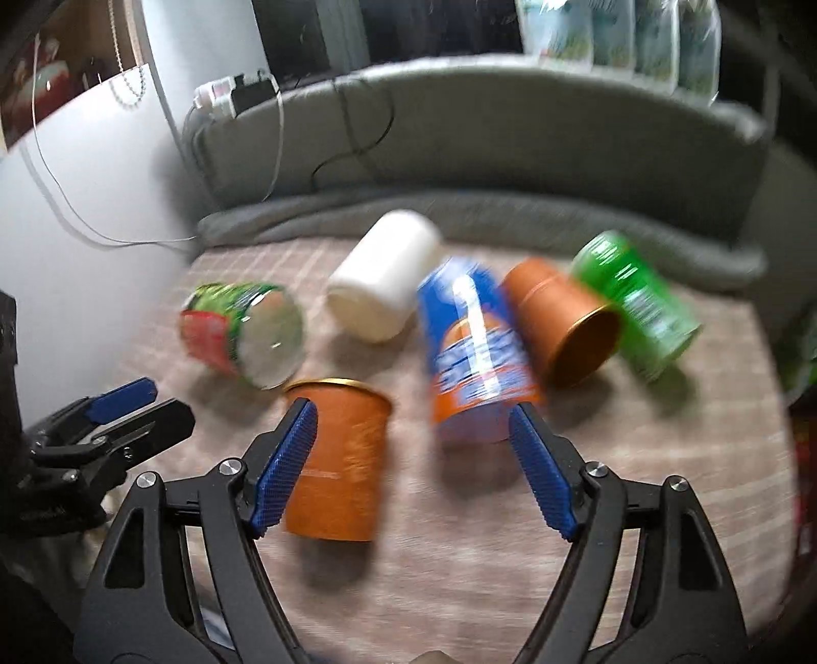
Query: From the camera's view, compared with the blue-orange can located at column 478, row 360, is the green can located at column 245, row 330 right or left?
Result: left
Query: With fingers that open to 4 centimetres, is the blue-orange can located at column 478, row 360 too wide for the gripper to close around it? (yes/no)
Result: yes
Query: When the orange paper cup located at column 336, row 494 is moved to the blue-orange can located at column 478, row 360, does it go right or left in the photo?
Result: right
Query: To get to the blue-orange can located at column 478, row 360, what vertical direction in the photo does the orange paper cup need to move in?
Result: up
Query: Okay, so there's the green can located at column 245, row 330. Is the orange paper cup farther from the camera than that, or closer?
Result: closer
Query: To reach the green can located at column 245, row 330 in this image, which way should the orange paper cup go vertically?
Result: up
